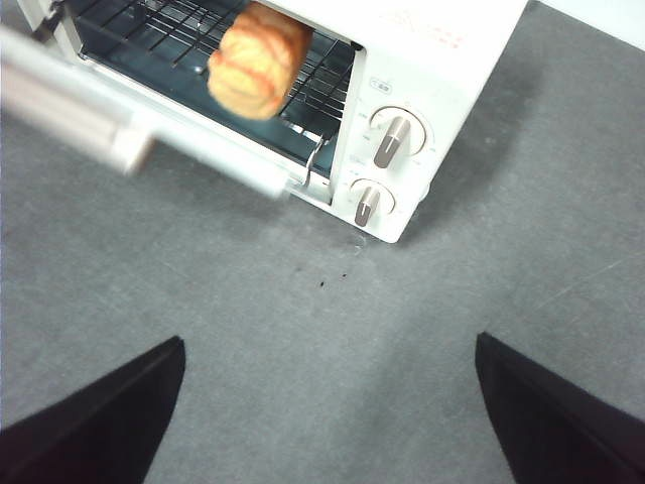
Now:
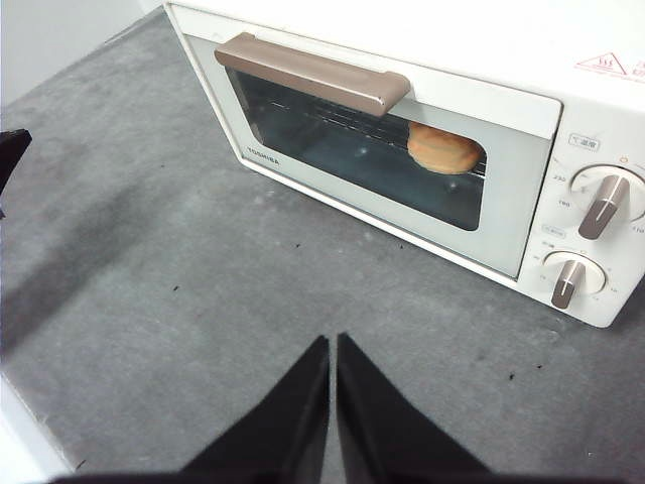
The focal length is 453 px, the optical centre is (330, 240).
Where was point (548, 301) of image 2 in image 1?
[352, 221]
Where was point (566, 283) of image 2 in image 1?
[365, 205]
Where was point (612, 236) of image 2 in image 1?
[399, 167]
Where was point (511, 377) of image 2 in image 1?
[322, 284]
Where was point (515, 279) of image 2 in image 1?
[329, 203]
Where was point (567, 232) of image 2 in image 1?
[368, 162]
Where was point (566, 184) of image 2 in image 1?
[367, 121]
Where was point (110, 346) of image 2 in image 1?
out of view
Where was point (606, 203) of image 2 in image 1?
[392, 138]
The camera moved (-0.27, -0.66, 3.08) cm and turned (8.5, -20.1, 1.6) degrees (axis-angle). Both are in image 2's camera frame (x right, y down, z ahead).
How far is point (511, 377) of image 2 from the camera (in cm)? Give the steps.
Same point in image 1: (322, 284)
Lens distortion: small
With the camera's turn undone = (322, 284) rotated by (-8.5, 20.1, -1.6) degrees = (492, 357)
Disparity in y = 357 − 377 = -20 px
Pixels from centre = 357 − 240 = 117 px
Depth = (focal length × move down − pixels from centre × move ahead) / disparity = (453 × (-0.66) − 117 × 3.08) / (-20) = (-298.98 − 360.36) / (-20) = -659.34 / (-20) = 33.0 cm
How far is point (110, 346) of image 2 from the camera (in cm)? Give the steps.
Same point in image 1: out of view, so can't triangulate
Estimated depth ≈ 41.4 cm
